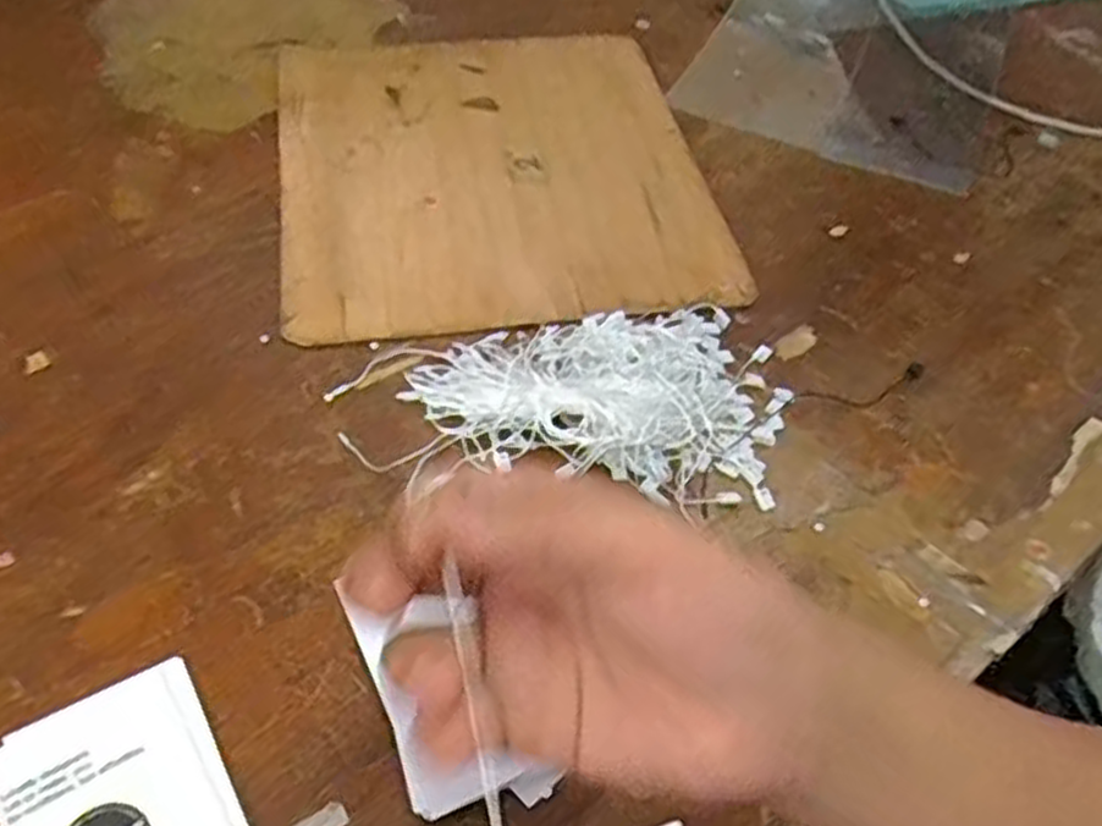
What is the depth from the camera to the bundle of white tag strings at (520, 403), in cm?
42.9
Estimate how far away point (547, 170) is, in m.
0.551
